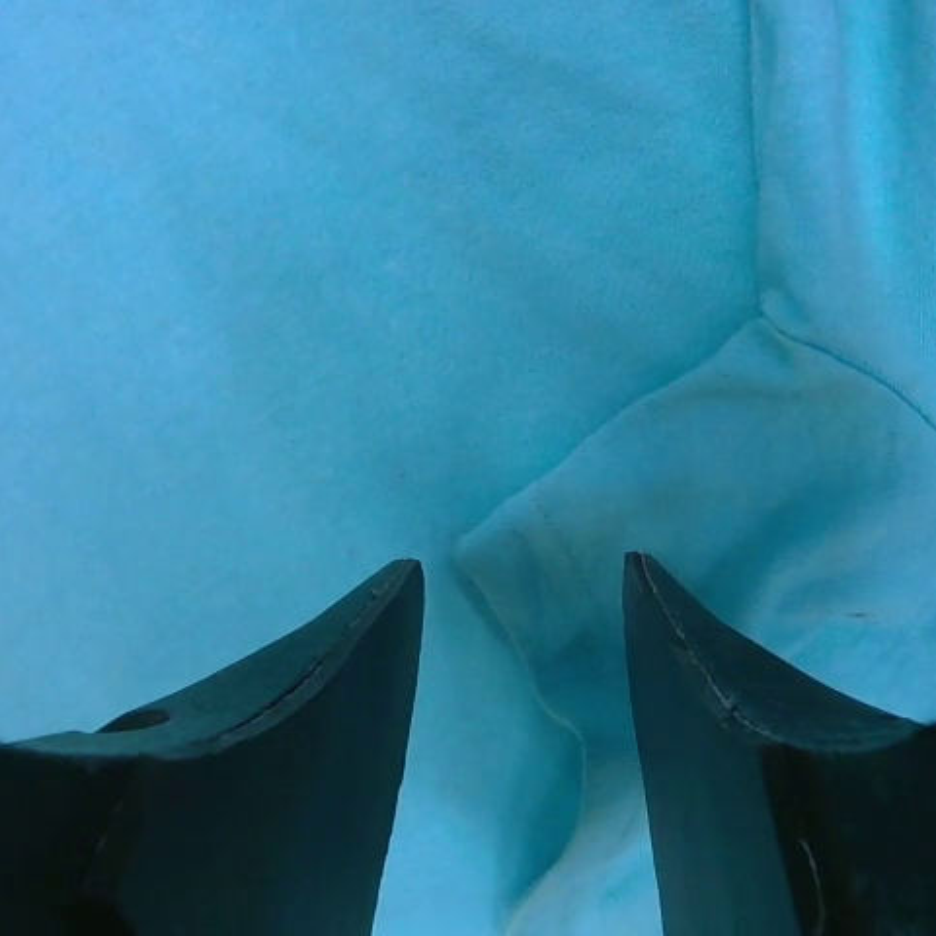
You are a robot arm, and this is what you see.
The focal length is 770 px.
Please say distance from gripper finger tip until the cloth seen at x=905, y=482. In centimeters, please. 7.3 centimetres
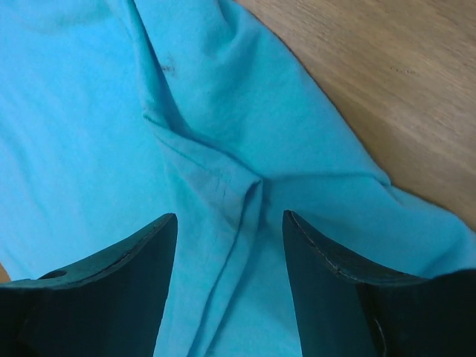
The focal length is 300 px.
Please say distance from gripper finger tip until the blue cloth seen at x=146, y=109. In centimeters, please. 7.7 centimetres
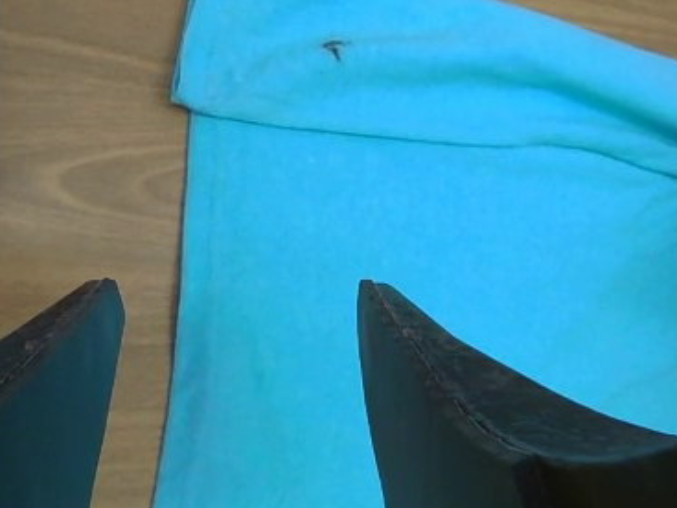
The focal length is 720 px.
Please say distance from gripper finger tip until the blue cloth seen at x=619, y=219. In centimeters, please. 30.6 centimetres
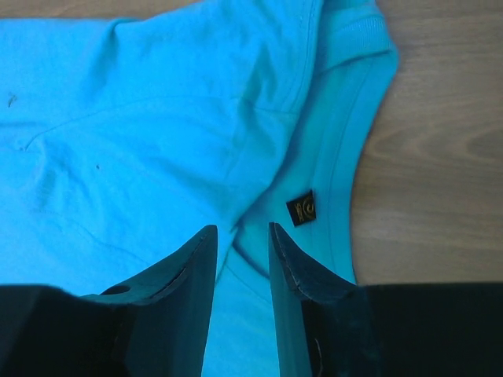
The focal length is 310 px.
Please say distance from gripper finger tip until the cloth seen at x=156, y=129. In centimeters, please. 10.1 centimetres
